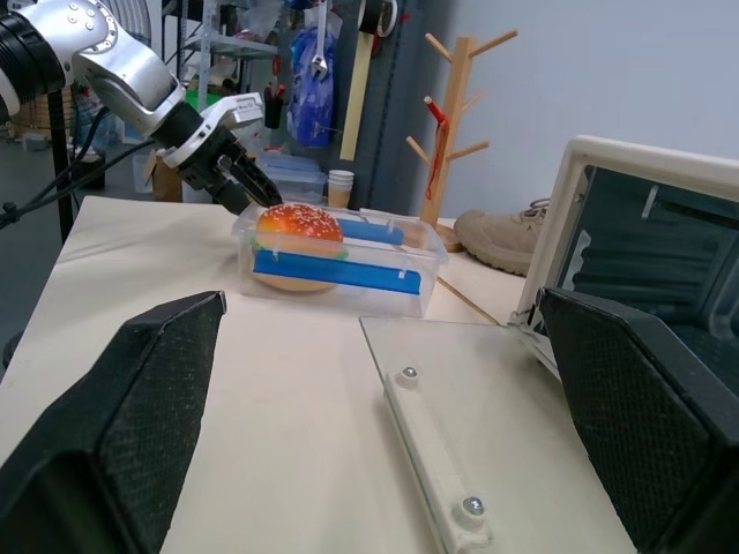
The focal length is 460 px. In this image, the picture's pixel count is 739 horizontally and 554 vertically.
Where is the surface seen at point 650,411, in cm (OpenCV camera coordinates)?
(4.2, 2.0, 6.6)

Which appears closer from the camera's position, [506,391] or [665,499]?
[665,499]

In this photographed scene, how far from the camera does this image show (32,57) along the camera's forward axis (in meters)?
0.328

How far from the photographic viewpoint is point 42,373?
0.276 meters

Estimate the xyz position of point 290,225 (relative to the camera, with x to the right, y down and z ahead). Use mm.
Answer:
(-67, -44, 422)

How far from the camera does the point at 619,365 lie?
0.073 meters

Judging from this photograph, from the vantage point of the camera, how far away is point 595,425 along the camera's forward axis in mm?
80

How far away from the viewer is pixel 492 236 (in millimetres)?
624

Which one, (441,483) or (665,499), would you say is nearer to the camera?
(665,499)

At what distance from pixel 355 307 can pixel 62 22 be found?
12.72 inches

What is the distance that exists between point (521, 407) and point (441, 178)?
43.1 cm

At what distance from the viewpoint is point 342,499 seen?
0.230 meters

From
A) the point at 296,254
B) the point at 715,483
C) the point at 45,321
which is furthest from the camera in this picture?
the point at 296,254

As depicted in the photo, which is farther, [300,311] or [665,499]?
[300,311]

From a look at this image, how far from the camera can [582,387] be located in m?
0.084

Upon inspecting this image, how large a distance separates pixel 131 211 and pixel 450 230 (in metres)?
0.454

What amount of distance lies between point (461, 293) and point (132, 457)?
0.476m

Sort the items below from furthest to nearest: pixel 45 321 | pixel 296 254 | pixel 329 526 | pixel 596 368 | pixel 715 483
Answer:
1. pixel 296 254
2. pixel 45 321
3. pixel 329 526
4. pixel 596 368
5. pixel 715 483

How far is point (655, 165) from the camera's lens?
27.2 centimetres

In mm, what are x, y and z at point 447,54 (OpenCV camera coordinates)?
(115, -300, 626)

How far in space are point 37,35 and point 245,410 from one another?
0.305 meters

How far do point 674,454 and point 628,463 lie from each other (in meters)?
0.011

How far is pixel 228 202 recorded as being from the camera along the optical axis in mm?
469
